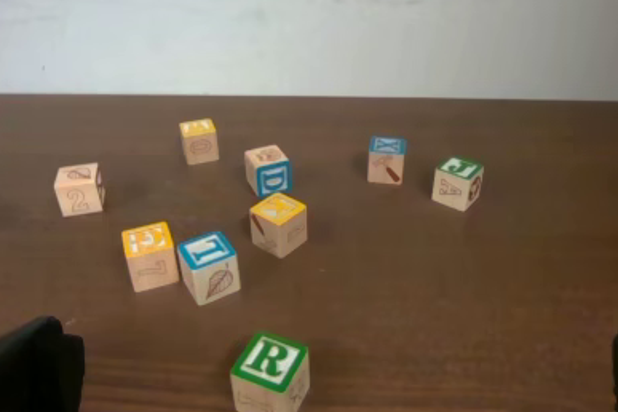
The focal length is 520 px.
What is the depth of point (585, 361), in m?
0.295
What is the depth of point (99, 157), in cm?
50.0
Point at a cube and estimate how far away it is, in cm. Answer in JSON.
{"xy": [208, 257], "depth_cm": 32.8}
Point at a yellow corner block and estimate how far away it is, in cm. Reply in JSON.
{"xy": [144, 240], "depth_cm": 34.2}
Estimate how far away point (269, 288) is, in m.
0.346
